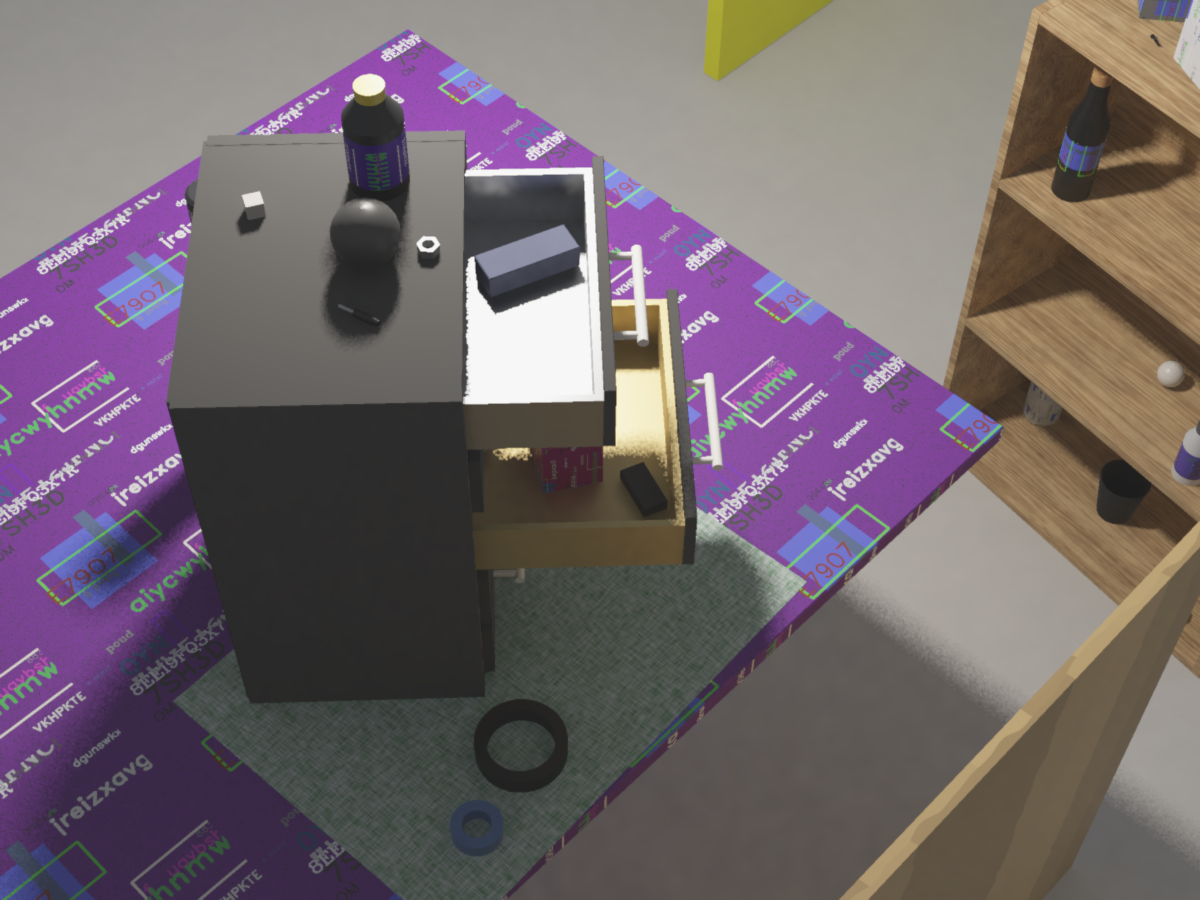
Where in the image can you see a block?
[643,489]

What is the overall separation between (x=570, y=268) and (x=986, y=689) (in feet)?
4.698

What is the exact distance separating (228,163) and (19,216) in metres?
2.011

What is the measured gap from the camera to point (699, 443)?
2281 mm

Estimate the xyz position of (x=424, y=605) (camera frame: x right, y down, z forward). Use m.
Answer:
(-0.182, 0.161, 1.904)

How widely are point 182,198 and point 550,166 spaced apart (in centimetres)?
51.4

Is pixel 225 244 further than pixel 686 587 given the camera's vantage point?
No

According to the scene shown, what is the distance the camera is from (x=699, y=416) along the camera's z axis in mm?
2309

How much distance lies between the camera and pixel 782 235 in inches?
144.33

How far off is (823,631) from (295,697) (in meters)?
1.266

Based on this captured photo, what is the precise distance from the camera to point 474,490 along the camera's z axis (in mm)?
1790

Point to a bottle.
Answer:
[375, 141]

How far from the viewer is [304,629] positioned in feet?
6.335

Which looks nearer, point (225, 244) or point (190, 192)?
point (225, 244)

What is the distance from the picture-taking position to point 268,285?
1.738 m

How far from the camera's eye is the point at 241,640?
1943 millimetres

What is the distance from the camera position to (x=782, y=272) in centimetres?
360.2

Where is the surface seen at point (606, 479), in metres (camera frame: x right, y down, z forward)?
(0.007, 0.032, 1.970)

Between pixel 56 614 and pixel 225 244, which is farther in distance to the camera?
pixel 56 614
